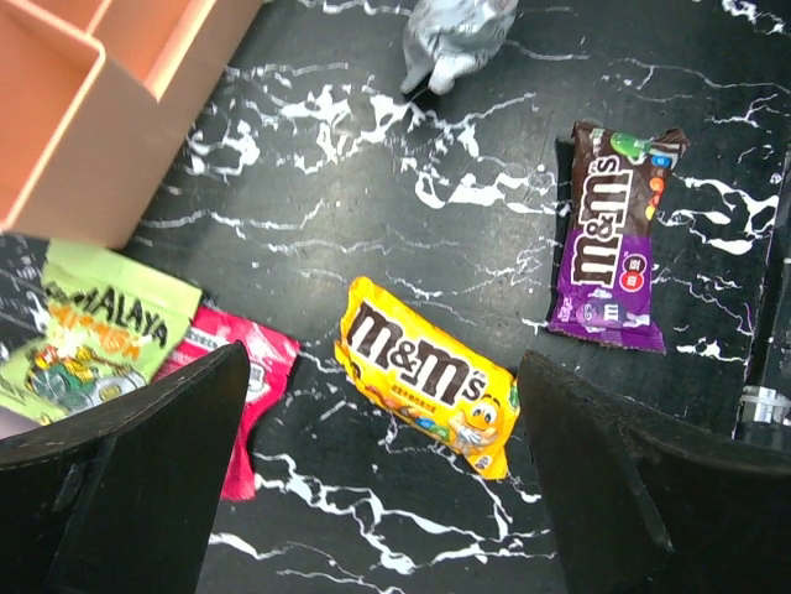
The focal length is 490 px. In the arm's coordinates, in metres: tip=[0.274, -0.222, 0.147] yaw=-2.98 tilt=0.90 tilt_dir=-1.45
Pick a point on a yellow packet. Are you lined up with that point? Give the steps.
Yellow packet: pixel (413, 370)
Spot straight below the gripper: (374, 341)
Error right in the picture ≈ 0.021 m
Error up in the picture ≈ -0.016 m
Picture right, in the arm's axes = (cos(yaw), sin(yaw)) = (cos(-2.98), sin(-2.98)) = (-0.987, -0.161)
Picture up, in the arm's axes = (-sin(yaw), cos(yaw)) = (0.161, -0.987)
Move = error right * picture right + error up * picture up = 0.021 * (-0.987, -0.161) + (-0.016) * (0.161, -0.987) = (-0.023, 0.012) m
Goal = tip + move = (0.274, -0.222) + (-0.023, 0.012) = (0.251, -0.210) m
Distance to move = sqrt((-0.023)^2 + 0.012^2) = 0.026 m
Lined up (within 0.02 m)? 0.026 >= 0.02, so no
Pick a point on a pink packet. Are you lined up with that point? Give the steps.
Pink packet: pixel (273, 352)
Spot straight below the gripper: (374, 341)
Error right in the picture ≈ -0.055 m
Error up in the picture ≈ -0.006 m
Picture right, in the arm's axes = (cos(yaw), sin(yaw)) = (cos(-2.98), sin(-2.98)) = (-0.987, -0.161)
Picture up, in the arm's axes = (-sin(yaw), cos(yaw)) = (0.161, -0.987)
Move = error right * picture right + error up * picture up = -0.055 * (-0.987, -0.161) + (-0.006) * (0.161, -0.987) = (0.053, 0.015) m
Goal = tip + move = (0.274, -0.222) + (0.053, 0.015) = (0.327, -0.207) m
Distance to move = sqrt(0.053^2 + 0.015^2) = 0.055 m
Lined up (within 0.02 m)? 0.055 >= 0.02, so no
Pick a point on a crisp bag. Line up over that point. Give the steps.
Crisp bag: pixel (119, 314)
Spot straight below the gripper: (374, 341)
Error right in the picture ≈ -0.140 m
Error up in the picture ≈ 0.013 m
Picture right, in the arm's axes = (cos(yaw), sin(yaw)) = (cos(-2.98), sin(-2.98)) = (-0.987, -0.161)
Picture up, in the arm's axes = (-sin(yaw), cos(yaw)) = (0.161, -0.987)
Move = error right * picture right + error up * picture up = -0.140 * (-0.987, -0.161) + 0.013 * (0.161, -0.987) = (0.140, 0.010) m
Goal = tip + move = (0.274, -0.222) + (0.140, 0.010) = (0.414, -0.212) m
Distance to move = sqrt(0.140^2 + 0.010^2) = 0.140 m
Lined up before moving (within 0.02 m)? 0.140 >= 0.02, so no
